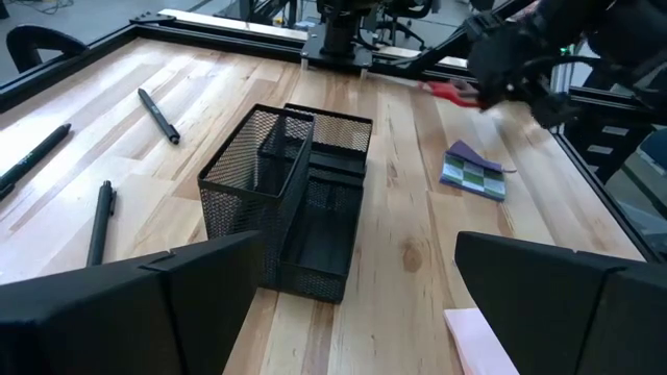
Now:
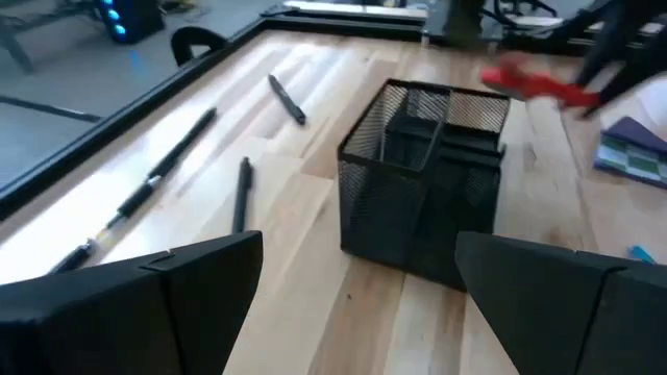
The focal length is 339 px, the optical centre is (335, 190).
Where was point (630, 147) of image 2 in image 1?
[465, 164]
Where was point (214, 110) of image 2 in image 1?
[68, 127]
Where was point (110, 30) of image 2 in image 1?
out of view
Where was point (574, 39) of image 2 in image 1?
[427, 70]
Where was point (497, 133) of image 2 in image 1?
[364, 152]
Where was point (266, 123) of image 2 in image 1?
[133, 142]
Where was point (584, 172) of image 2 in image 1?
[432, 186]
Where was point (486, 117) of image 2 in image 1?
[355, 137]
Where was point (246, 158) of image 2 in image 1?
[107, 182]
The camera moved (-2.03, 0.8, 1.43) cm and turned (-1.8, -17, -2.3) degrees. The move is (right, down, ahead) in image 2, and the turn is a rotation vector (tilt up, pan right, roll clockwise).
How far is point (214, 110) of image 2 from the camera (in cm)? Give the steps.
Match in image 1: (68, 127)
Lens distortion: small
Without the rotation = (68, 127) rotated by (1.8, 17, 2.3) degrees = (205, 119)
Shift in x = 205 - 214 = -9 px, too small to triangulate
Estimated depth ≈ 42.4 cm
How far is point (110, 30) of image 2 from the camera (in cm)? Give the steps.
Match in image 1: out of view, so can't triangulate
Estimated depth ≈ 282.2 cm
